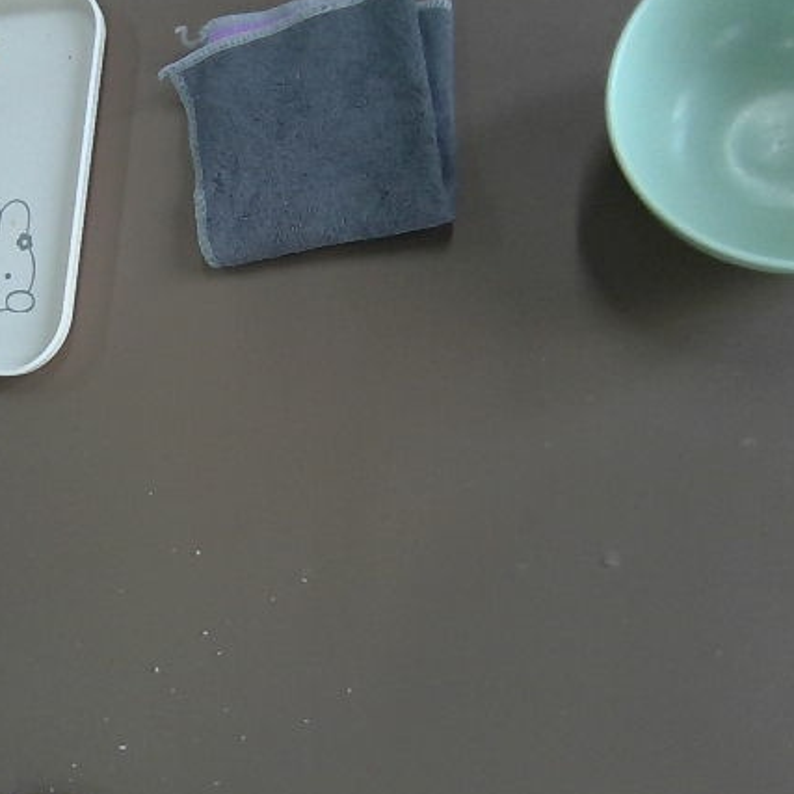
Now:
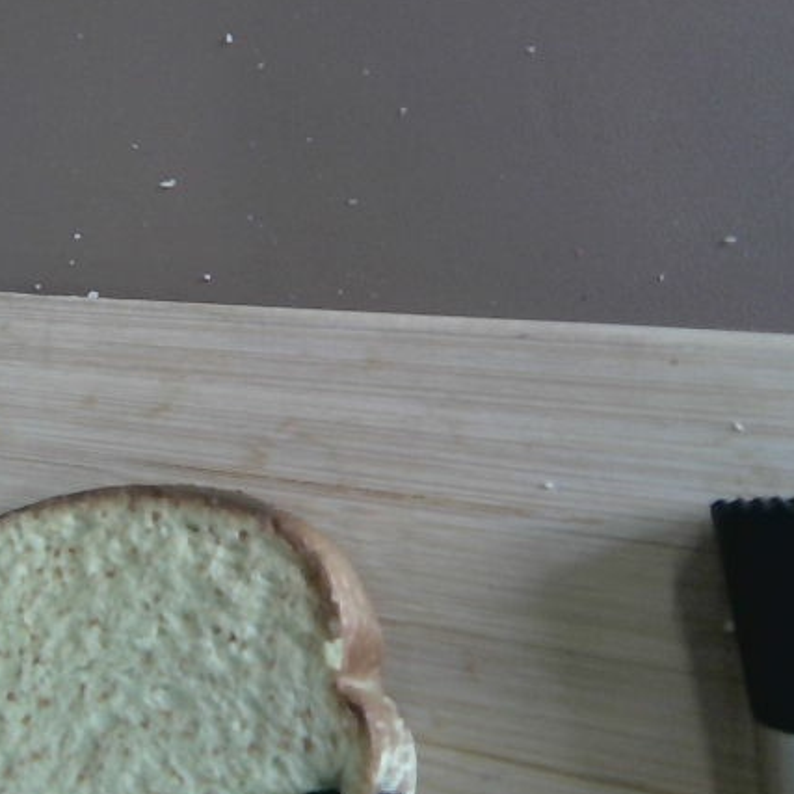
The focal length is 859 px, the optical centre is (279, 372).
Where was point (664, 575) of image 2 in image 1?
out of view
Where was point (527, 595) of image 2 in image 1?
out of view
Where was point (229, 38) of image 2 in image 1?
[156, 667]
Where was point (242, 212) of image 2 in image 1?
[158, 775]
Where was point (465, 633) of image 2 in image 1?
out of view
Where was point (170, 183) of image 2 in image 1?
[121, 747]
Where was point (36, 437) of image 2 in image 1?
out of view
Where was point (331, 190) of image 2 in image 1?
[204, 775]
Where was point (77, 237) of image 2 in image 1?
[70, 766]
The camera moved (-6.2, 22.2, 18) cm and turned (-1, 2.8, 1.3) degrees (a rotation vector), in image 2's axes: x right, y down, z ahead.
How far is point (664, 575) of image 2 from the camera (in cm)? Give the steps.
Match in image 1: out of view, so can't triangulate
Estimated depth: about 16.2 cm
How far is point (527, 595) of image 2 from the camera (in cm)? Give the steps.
Match in image 1: out of view, so can't triangulate
Estimated depth: about 16.9 cm
